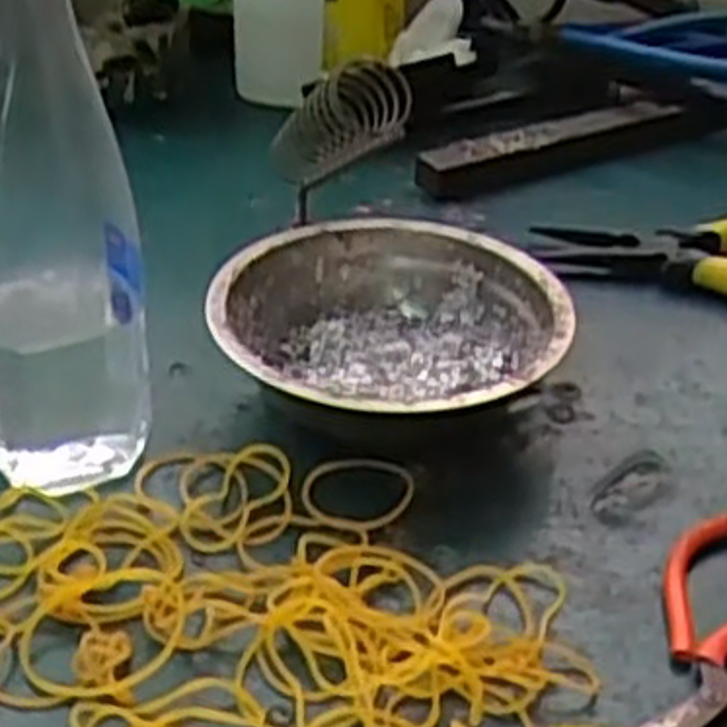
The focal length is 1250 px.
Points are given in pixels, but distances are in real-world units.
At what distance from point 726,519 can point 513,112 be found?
9.59 inches

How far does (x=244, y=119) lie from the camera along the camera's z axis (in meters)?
0.621

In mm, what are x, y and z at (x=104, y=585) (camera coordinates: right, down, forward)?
(-76, 65, 364)

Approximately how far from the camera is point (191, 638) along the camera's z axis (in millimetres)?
355

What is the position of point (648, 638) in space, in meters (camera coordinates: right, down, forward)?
(0.083, 0.080, 0.362)

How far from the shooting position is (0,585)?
1.230 feet

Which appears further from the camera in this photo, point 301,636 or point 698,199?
point 698,199

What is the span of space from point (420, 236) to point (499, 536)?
12.7 cm

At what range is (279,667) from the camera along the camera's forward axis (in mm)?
351

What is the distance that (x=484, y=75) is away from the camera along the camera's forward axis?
57.4cm

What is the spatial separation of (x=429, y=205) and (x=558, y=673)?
25.6 cm

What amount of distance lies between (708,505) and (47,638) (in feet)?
0.700

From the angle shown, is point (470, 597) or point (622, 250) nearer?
point (470, 597)

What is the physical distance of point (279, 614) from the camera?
1.166ft

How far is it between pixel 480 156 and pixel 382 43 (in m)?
0.115

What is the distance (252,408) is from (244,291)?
0.042 metres

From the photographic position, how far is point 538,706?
0.344 metres

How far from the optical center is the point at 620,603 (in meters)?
0.375

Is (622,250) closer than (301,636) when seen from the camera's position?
No

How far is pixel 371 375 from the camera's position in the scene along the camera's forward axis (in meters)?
0.429

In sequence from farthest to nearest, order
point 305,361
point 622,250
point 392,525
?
point 622,250 → point 305,361 → point 392,525

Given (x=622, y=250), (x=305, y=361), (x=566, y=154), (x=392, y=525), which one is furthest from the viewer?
(x=566, y=154)

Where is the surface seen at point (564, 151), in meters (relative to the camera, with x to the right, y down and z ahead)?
(0.089, -0.094, 0.558)
